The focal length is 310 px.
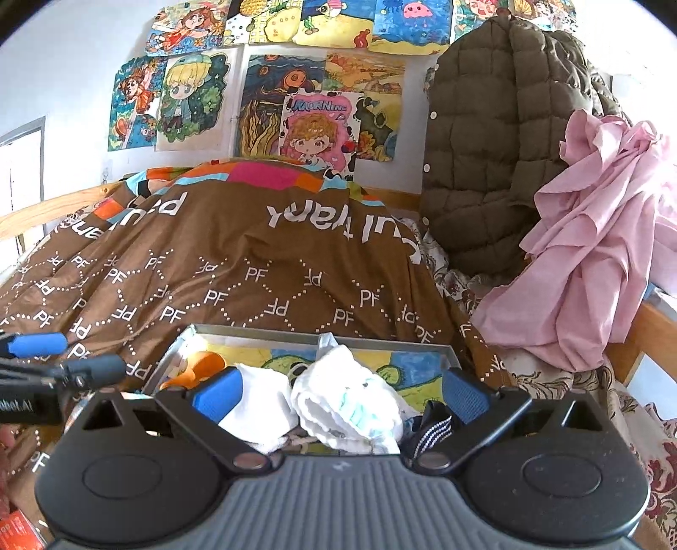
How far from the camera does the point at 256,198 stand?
583mm

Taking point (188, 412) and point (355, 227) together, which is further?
point (355, 227)

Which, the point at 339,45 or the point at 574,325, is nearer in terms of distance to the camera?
the point at 574,325

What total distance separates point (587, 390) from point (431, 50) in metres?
1.039

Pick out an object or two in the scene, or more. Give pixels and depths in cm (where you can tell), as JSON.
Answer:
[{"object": "floral sheet", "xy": [635, 423]}, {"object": "shallow grey box", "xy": [374, 345], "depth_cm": 40.7}]

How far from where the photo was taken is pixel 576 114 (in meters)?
0.327

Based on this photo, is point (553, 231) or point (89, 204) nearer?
point (553, 231)

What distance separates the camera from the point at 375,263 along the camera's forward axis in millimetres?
497

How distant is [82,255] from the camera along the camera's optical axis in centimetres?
44.2

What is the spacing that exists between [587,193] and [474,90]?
1.202 ft

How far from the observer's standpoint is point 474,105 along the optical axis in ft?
1.814

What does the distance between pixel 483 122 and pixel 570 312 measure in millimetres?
452

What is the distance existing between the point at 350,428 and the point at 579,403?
0.208 metres

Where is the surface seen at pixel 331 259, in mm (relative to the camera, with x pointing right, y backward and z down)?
(-18, -504, -54)

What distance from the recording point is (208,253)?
1.611ft

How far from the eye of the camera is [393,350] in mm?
408

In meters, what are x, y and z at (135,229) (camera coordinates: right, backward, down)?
(-0.397, -0.496, -0.121)

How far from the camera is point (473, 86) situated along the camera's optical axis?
54.2 cm
